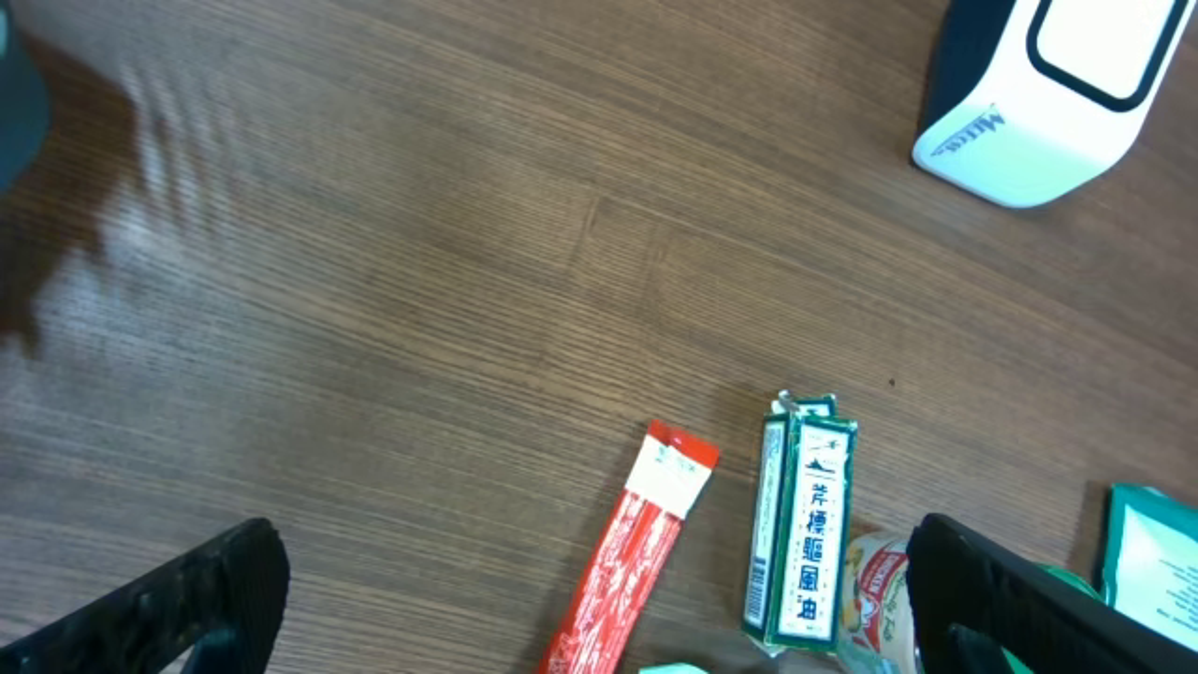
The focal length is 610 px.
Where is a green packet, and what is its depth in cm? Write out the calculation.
Position in the image: (809, 440)
Endpoints: (755, 520), (846, 530)
Size in the image = √((846 - 755)² + (530 - 520)²) = 92 px
Physical size ≈ 3.7 cm
Distance from the camera = focal length × physical size / size in the image = 610 × 3.7 / 92 = 24.5 cm
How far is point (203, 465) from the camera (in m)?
0.219
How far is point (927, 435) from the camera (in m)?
0.301
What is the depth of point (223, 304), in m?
0.230
